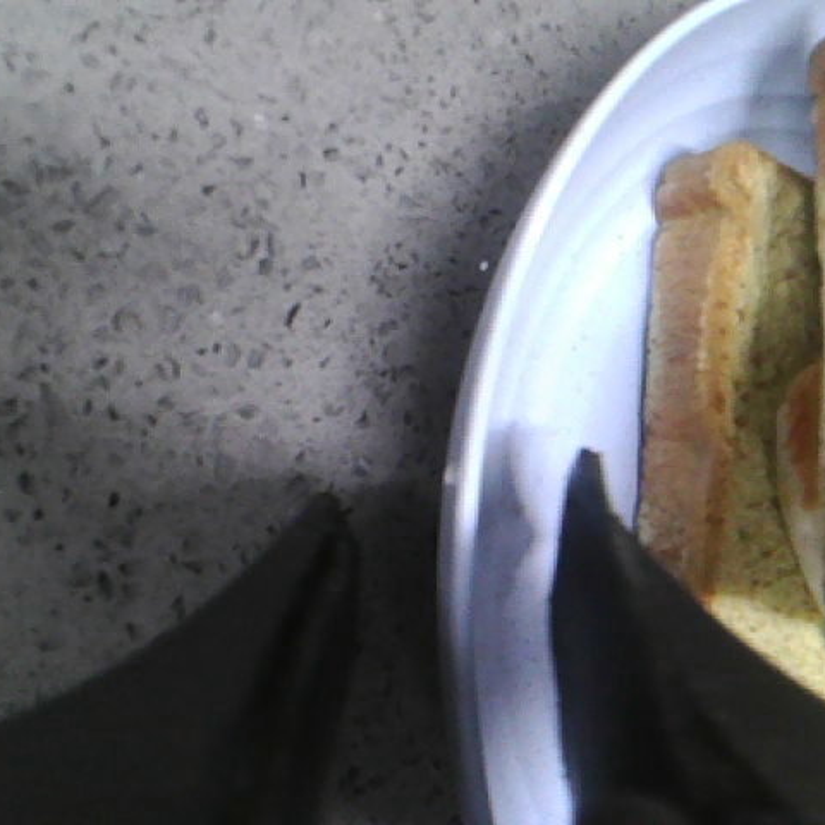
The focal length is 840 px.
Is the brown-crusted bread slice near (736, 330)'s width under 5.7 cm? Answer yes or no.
Yes
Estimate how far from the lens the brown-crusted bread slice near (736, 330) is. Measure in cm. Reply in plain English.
The brown-crusted bread slice near (736, 330) appears at a camera distance of 14.8 cm.
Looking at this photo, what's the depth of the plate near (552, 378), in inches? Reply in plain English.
The plate near (552, 378) sits 5.8 in from the camera.
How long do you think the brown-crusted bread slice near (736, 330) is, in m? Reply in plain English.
A ruler laid along the brown-crusted bread slice near (736, 330) would read about 0.072 m.
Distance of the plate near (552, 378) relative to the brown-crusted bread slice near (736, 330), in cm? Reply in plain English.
The real-world distance between the brown-crusted bread slice near (736, 330) and the plate near (552, 378) is approximately 3.3 cm.
